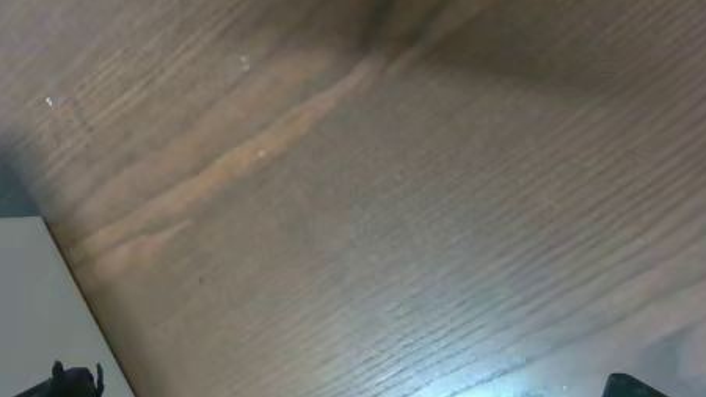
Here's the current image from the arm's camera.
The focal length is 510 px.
lens-to-spot at column 345, row 11 distance (cm) ... 27.2
range to the spot at column 587, row 234 (cm) ... 24.5
Euclidean the spot at column 443, row 378–the spot at column 702, row 239 (cm) ... 13.9
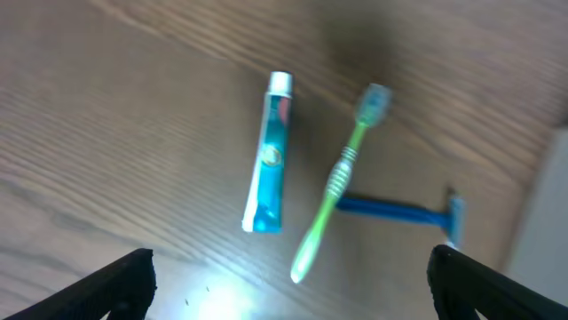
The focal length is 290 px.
lens-to-spot at column 248, row 294 distance (cm) ... 25.9
range to the spot at column 89, row 144 (cm) ... 26.9
Euclidean the spot at column 248, row 294–the spot at column 174, row 154 (cm) ... 14.5
